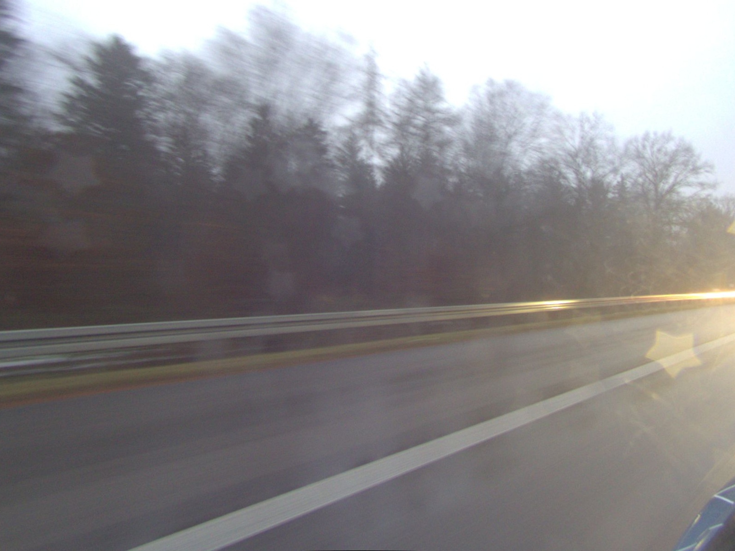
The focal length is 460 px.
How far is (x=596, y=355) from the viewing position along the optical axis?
352 inches

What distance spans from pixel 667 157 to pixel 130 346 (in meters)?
69.1

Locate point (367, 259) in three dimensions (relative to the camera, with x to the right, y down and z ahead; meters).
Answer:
(-0.03, -1.75, 50.22)

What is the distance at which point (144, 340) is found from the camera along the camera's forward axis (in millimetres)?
6320

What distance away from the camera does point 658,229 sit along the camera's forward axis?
64996 mm

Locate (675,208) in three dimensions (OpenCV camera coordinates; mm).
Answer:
(39176, -8243, 58383)

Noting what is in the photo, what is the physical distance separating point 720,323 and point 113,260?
18736mm

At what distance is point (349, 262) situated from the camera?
4526 cm

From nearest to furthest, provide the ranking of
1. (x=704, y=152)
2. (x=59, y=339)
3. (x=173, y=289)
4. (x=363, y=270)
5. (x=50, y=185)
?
(x=59, y=339)
(x=50, y=185)
(x=173, y=289)
(x=363, y=270)
(x=704, y=152)

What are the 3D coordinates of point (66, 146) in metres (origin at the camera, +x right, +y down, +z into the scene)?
(-6.22, -2.56, 9.31)

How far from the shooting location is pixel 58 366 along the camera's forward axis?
9.55 metres

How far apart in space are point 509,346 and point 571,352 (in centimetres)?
119

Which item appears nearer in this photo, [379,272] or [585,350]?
[585,350]

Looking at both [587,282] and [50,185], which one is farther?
[587,282]

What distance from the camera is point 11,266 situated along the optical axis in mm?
8764

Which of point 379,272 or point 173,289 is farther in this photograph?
point 379,272

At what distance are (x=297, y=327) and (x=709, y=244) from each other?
8962 centimetres

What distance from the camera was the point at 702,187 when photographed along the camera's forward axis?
6042cm

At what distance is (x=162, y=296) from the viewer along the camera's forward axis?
1042 cm

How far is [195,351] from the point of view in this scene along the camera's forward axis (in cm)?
1035

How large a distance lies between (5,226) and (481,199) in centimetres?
4026

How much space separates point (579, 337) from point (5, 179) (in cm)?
1238

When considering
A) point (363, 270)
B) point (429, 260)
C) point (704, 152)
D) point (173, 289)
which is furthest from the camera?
point (704, 152)
